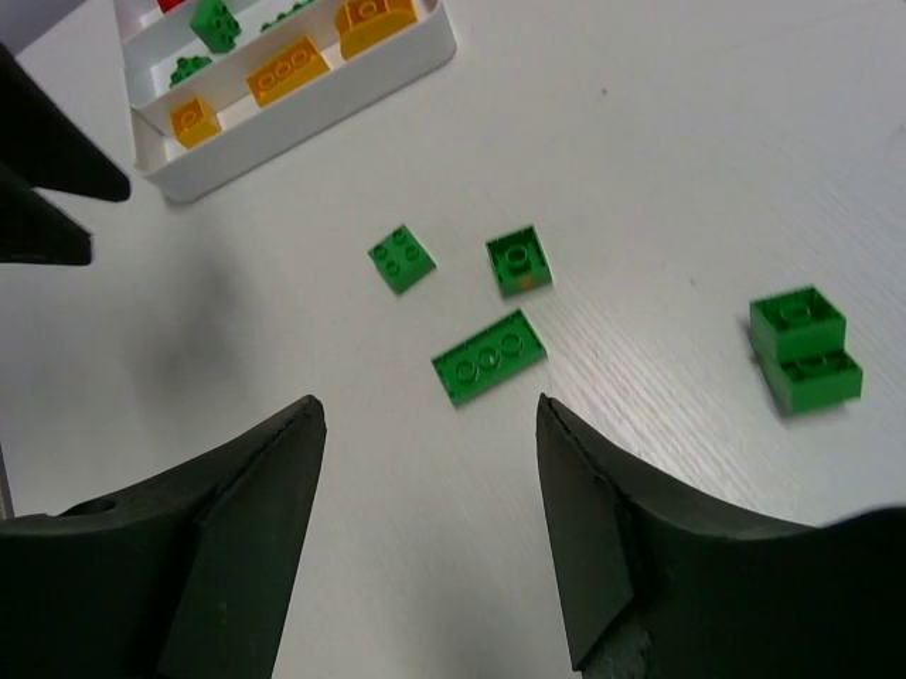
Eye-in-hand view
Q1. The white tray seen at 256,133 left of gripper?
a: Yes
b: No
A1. a: Yes

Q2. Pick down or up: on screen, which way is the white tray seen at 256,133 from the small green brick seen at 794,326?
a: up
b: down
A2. a: up

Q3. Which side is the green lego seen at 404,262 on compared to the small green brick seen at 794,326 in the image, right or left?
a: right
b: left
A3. b: left

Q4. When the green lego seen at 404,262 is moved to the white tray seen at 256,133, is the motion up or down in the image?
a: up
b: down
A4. a: up

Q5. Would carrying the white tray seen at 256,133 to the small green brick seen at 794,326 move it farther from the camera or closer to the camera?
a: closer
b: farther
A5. a: closer

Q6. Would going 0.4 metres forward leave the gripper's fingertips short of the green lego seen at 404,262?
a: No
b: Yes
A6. a: No

